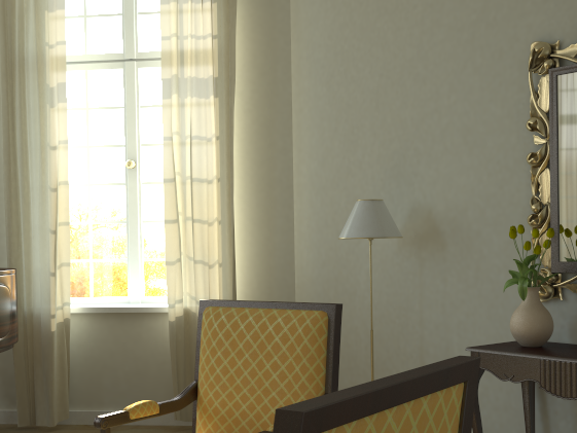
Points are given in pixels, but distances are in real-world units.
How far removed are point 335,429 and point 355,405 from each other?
0.17 ft

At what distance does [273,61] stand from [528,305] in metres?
2.83

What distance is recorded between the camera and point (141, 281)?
688 centimetres

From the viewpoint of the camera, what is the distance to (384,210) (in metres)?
5.33

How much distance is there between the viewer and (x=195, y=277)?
6359 mm

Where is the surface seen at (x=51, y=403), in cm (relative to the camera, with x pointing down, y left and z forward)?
(131, 166, 632)

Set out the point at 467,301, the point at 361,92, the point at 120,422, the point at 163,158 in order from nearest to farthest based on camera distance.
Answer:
the point at 120,422 → the point at 467,301 → the point at 361,92 → the point at 163,158

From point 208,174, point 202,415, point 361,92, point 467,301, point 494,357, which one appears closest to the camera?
point 202,415

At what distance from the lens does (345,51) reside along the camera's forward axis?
19.8 ft

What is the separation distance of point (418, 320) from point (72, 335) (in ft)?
8.59

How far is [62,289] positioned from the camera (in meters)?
6.45

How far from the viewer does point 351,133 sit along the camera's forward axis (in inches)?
236

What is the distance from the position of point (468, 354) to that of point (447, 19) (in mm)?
1938

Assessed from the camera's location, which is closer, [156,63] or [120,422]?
[120,422]

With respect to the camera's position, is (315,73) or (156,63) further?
(156,63)

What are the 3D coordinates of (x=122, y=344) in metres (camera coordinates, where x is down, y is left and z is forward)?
(0.93, 1.20, 6.57)

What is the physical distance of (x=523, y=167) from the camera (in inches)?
194

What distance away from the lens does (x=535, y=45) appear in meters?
4.81

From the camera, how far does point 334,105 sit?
612cm

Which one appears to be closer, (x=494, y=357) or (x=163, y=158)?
(x=494, y=357)

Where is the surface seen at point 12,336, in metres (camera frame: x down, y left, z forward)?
(0.69, 1.58, 5.16)

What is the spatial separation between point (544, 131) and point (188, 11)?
110 inches

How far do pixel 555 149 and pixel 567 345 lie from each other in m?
0.99
